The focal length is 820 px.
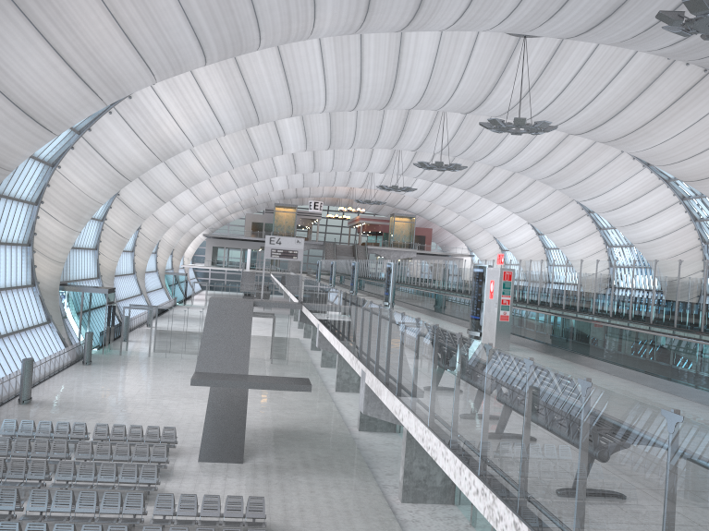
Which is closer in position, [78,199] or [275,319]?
[78,199]

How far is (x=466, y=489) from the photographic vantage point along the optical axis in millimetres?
6872

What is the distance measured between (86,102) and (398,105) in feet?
81.0

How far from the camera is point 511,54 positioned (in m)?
43.9

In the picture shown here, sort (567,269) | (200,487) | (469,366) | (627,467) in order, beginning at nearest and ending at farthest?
(627,467) → (469,366) → (567,269) → (200,487)

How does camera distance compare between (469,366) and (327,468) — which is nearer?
(469,366)

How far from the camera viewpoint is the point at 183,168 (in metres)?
63.3

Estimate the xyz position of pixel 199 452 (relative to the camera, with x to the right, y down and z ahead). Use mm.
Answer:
(-5194, 6251, 27561)

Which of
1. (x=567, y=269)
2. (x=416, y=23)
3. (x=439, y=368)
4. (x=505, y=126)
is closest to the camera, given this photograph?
(x=439, y=368)

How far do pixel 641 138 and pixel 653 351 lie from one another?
40.2 metres

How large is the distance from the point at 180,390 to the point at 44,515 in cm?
2100

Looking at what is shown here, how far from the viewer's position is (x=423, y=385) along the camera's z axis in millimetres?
8773

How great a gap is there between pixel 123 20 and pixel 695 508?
2611 cm

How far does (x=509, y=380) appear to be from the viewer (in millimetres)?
5896

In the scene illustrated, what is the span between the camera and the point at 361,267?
6359 cm

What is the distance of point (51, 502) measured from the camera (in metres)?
19.4

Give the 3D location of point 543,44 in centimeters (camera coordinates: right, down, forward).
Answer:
(1005, -1171, 4324)

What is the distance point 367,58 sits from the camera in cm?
4384

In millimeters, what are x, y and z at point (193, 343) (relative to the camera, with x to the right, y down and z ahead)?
(-10122, 4949, 51852)

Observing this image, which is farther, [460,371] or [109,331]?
[109,331]

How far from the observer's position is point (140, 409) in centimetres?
3424

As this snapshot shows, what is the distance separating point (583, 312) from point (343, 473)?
10.3 m

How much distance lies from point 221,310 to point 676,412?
27531mm
